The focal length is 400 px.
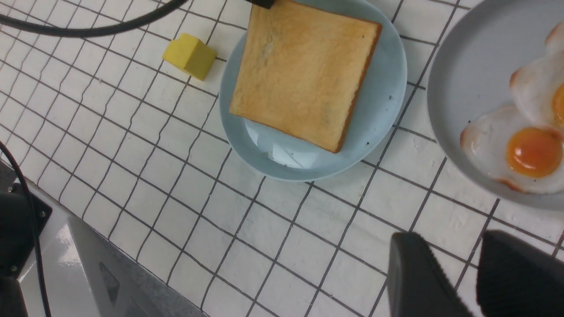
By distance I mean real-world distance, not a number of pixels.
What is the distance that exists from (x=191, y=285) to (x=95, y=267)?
16.6 cm

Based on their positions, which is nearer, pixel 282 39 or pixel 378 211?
pixel 378 211

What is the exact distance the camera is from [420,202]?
0.332 meters

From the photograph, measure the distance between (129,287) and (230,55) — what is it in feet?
1.090

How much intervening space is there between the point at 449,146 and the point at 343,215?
105 millimetres

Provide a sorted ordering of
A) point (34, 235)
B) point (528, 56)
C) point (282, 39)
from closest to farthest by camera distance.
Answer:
point (528, 56)
point (282, 39)
point (34, 235)

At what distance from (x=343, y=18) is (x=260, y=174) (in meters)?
0.164

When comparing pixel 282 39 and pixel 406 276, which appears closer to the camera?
pixel 406 276

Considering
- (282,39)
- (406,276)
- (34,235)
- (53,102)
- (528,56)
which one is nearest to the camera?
(406,276)

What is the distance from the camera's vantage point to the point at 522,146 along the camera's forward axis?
0.988 ft

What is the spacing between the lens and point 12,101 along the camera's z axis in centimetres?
57.5

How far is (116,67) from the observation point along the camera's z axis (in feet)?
1.660

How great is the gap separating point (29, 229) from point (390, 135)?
43.2 cm

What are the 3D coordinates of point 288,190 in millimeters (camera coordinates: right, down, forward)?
(-2, 24, 379)

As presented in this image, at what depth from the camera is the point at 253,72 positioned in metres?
0.383

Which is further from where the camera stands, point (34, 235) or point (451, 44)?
point (34, 235)

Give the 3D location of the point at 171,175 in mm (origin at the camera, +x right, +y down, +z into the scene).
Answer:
(-130, 11, 437)

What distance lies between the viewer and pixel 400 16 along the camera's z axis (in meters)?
0.373

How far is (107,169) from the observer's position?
0.475 m

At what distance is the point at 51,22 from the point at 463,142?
58.0 centimetres

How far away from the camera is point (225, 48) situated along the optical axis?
1.462ft

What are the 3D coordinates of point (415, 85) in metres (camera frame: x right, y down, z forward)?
(0.110, -0.071, 0.354)

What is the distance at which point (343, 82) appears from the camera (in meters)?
0.361
